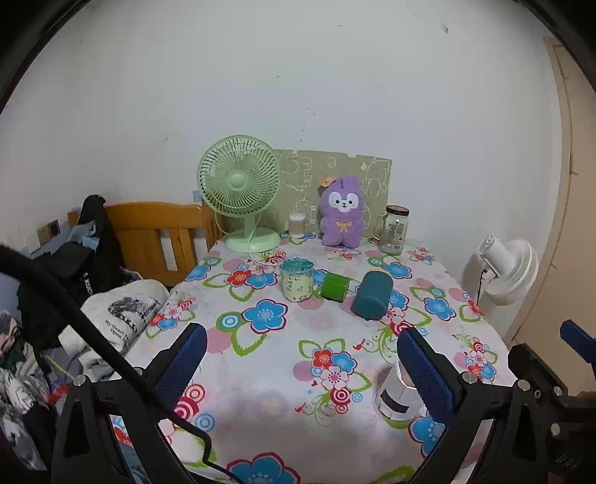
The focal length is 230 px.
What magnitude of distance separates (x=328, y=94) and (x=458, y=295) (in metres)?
0.697

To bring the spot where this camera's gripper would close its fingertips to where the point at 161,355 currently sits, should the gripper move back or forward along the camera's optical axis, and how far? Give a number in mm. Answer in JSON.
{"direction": "back", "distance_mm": 57}

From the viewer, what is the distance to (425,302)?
17.72 inches

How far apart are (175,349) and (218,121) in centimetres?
77.1

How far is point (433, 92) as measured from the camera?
1.780 feet

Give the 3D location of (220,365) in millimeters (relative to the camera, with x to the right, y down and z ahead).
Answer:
(-120, 158, 303)

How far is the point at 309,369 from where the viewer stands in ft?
1.006

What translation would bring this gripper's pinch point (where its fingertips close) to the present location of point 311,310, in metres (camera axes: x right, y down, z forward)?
(0.022, 0.062, 0.300)

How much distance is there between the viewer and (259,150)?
49.9 cm

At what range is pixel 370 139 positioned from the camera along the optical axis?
2.120 ft

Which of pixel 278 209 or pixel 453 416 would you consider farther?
pixel 278 209

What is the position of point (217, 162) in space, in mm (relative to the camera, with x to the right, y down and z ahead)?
(-202, -237, 496)

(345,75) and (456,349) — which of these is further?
(345,75)

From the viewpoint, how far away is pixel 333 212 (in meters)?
0.670

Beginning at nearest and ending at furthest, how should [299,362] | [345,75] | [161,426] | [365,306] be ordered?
[161,426]
[299,362]
[365,306]
[345,75]

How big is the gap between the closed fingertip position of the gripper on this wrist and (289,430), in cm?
19.1

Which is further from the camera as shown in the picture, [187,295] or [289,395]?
[187,295]

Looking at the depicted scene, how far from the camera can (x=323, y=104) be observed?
60.3 centimetres

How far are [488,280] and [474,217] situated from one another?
0.261 meters

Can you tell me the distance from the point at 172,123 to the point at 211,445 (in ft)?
2.949

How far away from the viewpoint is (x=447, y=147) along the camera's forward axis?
0.630m

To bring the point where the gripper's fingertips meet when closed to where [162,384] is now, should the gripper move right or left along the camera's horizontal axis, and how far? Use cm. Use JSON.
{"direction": "left", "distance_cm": 4.9}

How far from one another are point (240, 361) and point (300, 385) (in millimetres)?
98

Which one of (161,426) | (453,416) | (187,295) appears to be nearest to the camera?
(453,416)

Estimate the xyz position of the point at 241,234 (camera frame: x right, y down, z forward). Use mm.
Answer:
(-185, -81, 707)

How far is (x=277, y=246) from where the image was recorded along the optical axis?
0.691 m

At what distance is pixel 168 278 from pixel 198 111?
0.682 meters
